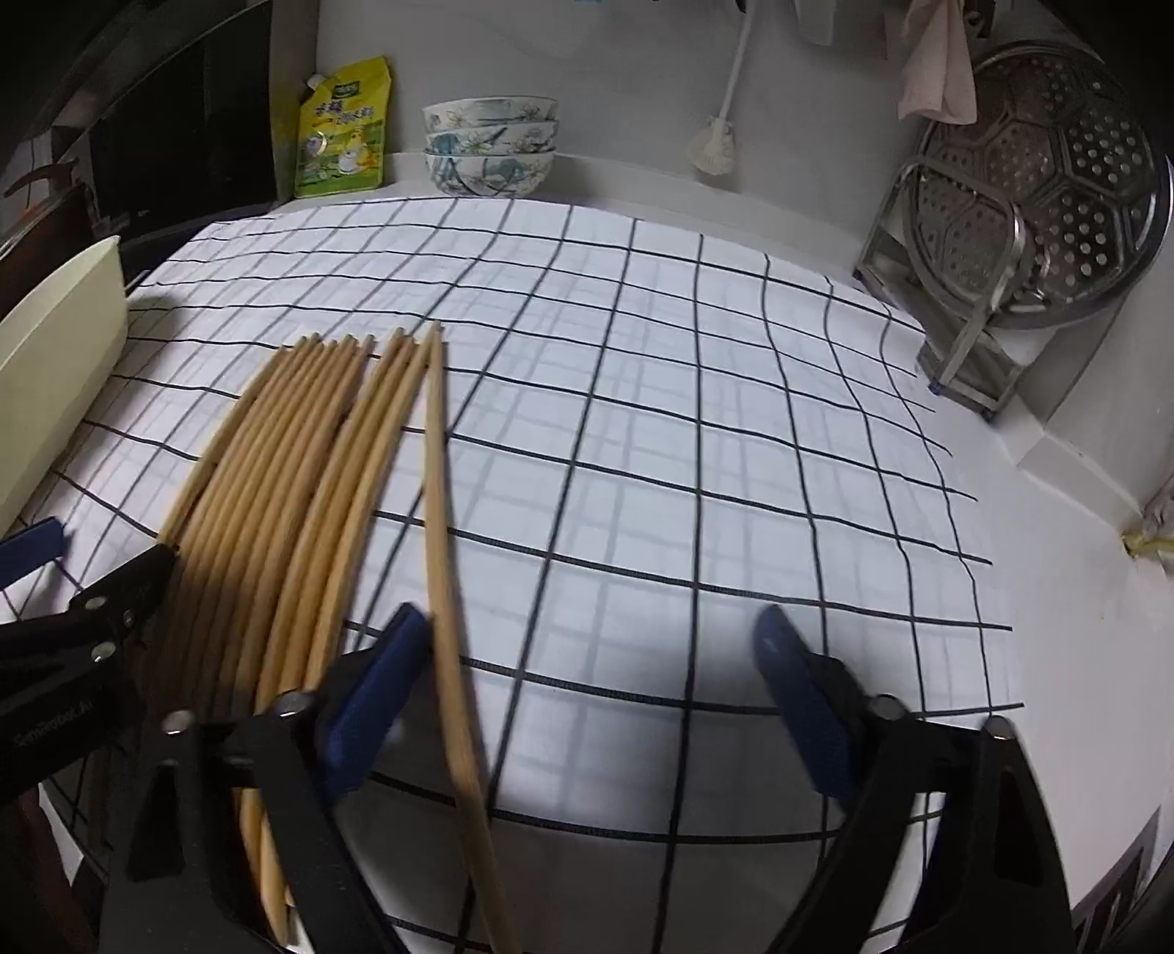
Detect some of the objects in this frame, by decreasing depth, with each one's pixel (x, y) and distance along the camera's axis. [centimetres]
white long-handled brush: [712, 151]; 32.6 cm
patterned ceramic bowl: [519, 175]; 29.2 cm
patterned ceramic bowl: [508, 139]; 26.0 cm
checkered tablecloth: [661, 437]; 17.6 cm
wooden chopstick: [282, 503]; 13.0 cm
wooden chopstick: [350, 548]; 12.4 cm
wooden chopstick: [299, 645]; 10.3 cm
wooden chopstick: [476, 842]; 8.0 cm

